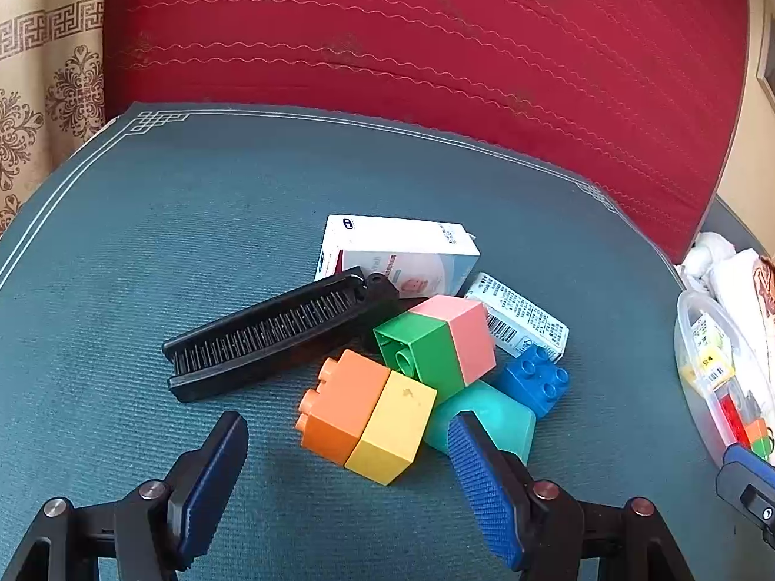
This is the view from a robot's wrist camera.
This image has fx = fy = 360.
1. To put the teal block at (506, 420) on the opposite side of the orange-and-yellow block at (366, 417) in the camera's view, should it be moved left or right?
left
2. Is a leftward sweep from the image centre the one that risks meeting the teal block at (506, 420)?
no
